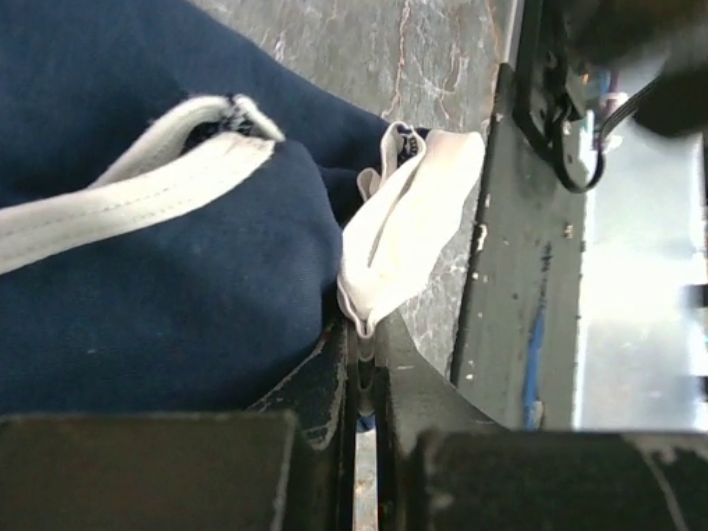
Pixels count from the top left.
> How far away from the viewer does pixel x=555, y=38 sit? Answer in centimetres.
The range from the camera to pixel x=555, y=38 is 29.8 cm.
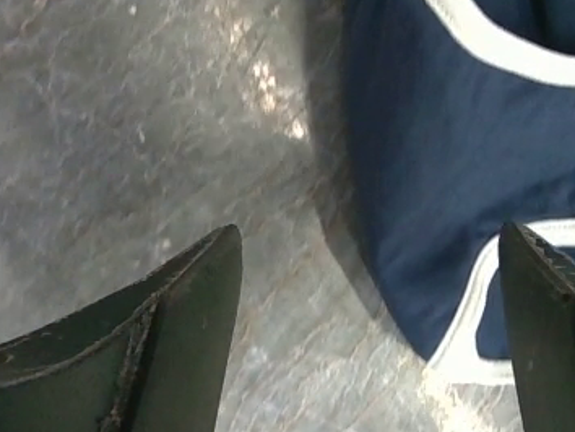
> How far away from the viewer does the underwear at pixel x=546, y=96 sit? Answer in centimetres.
The range from the camera to the underwear at pixel x=546, y=96 is 16.6 cm.
